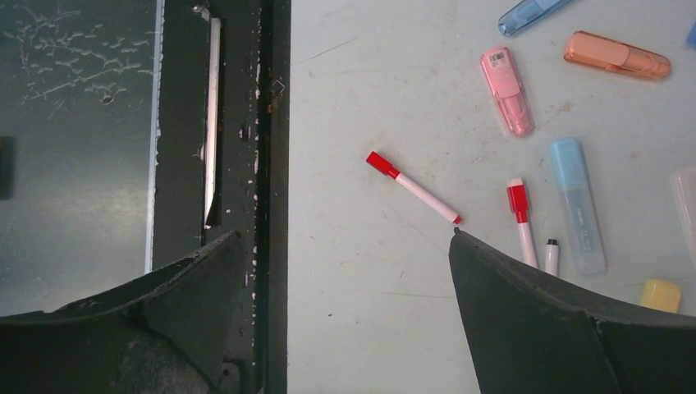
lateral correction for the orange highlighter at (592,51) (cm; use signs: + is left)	-22
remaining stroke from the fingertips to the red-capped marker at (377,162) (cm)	16
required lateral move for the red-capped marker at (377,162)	right
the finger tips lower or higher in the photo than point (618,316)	higher
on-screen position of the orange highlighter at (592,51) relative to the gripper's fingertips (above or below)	above
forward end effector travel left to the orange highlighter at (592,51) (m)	0.21
